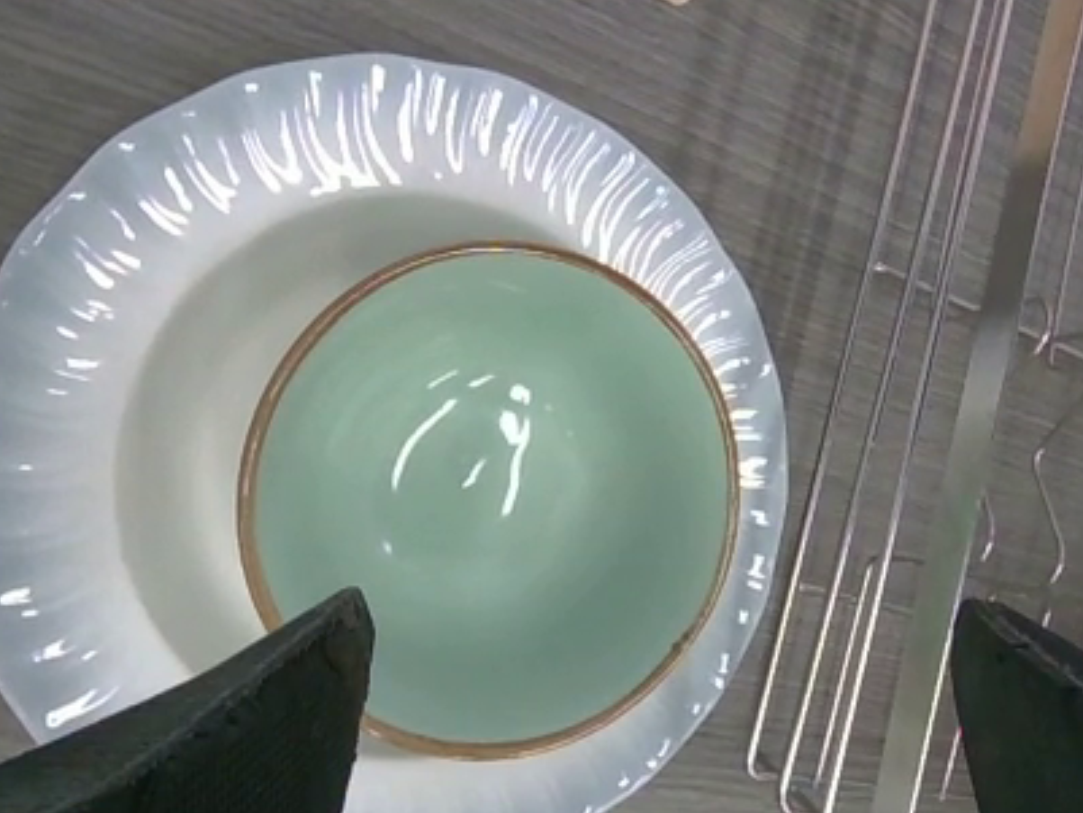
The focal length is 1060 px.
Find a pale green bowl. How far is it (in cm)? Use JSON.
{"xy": [492, 492], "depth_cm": 28.7}
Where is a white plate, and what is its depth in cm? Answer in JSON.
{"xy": [74, 371], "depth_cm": 22.7}
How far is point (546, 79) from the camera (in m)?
0.314
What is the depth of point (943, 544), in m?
0.266
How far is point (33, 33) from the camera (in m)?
0.250
